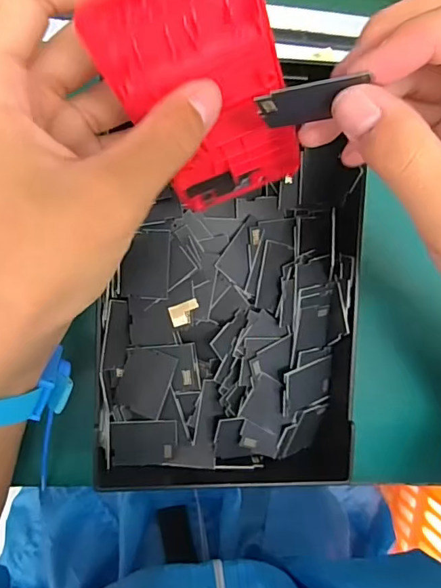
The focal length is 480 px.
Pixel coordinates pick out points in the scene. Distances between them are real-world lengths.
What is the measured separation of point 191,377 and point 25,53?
20.1cm

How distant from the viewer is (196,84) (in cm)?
17.6

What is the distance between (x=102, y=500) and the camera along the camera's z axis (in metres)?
0.393

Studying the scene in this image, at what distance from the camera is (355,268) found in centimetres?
30.1

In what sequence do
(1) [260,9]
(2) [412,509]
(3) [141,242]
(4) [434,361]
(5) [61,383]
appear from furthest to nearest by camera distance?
(2) [412,509] → (4) [434,361] → (3) [141,242] → (5) [61,383] → (1) [260,9]

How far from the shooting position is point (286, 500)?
1.325ft

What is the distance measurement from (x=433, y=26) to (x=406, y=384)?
30.1 centimetres

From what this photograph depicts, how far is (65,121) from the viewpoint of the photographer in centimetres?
19.3

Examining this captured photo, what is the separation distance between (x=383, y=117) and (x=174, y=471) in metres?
0.242

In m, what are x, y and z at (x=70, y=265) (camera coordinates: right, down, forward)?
(-0.054, -0.010, 0.166)

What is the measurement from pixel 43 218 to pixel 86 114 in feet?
0.228

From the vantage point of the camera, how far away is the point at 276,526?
39.2 centimetres

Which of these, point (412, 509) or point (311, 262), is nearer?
point (311, 262)

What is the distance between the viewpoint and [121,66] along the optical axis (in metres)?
0.169

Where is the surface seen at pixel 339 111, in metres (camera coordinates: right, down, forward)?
(0.041, -0.064, 0.167)

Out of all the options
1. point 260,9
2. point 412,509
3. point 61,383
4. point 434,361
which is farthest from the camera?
point 412,509

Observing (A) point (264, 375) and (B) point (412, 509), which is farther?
(B) point (412, 509)

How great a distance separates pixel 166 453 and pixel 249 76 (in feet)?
0.745

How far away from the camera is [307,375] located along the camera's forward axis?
1.034 feet

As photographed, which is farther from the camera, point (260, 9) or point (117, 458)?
point (117, 458)

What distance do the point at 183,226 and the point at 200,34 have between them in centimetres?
13.3

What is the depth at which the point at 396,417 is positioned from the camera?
40.2cm

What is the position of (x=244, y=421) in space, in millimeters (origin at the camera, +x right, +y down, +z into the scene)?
(13, 79, 306)
